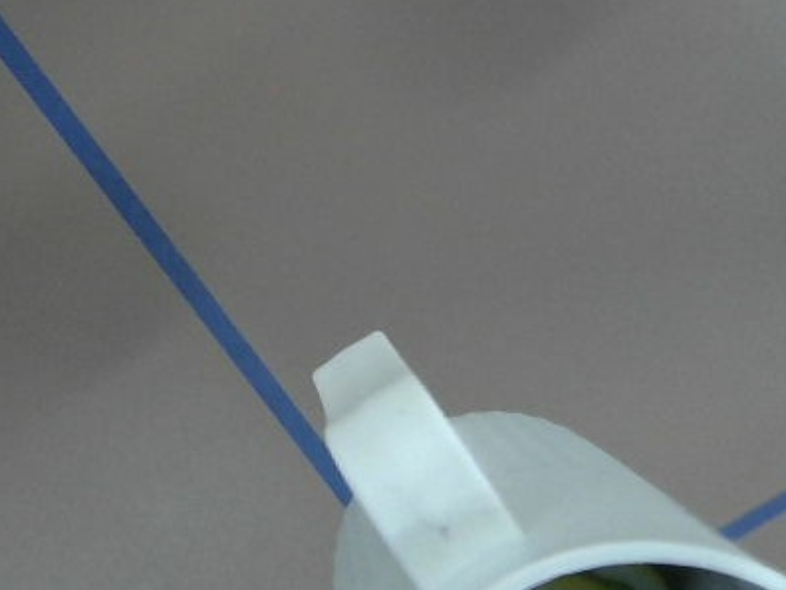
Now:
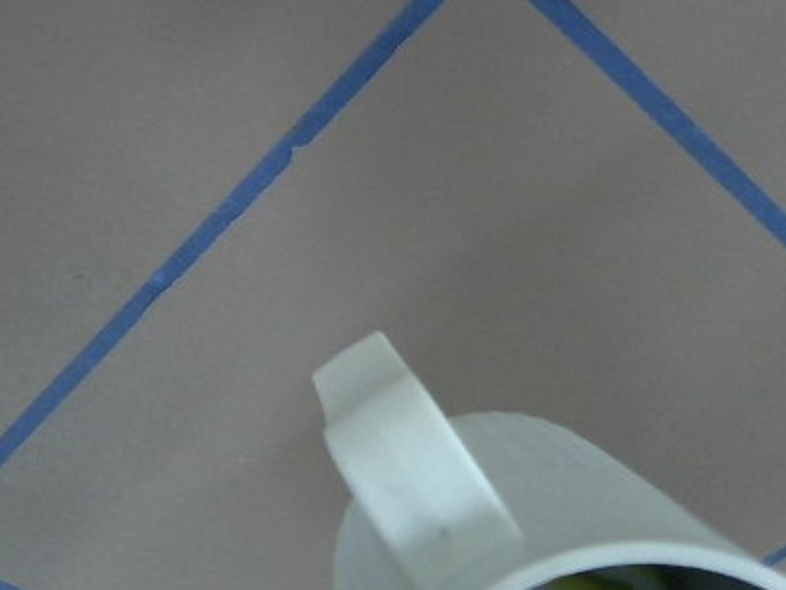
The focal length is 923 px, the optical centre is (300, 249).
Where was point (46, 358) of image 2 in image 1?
out of view
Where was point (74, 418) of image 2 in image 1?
out of view
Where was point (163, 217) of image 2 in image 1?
out of view
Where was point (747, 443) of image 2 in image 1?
out of view
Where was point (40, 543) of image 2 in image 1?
out of view
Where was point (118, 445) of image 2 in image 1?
out of view
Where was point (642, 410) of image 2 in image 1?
out of view
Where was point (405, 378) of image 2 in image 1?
moved
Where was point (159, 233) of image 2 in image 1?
out of view
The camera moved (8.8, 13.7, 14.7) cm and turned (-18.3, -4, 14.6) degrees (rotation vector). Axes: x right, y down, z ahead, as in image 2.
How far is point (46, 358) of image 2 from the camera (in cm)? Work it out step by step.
In image 1: out of view, so can't triangulate
Depth ~ 40.1 cm
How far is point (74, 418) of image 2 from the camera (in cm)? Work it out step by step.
In image 1: out of view, so can't triangulate
Depth ~ 42.2 cm
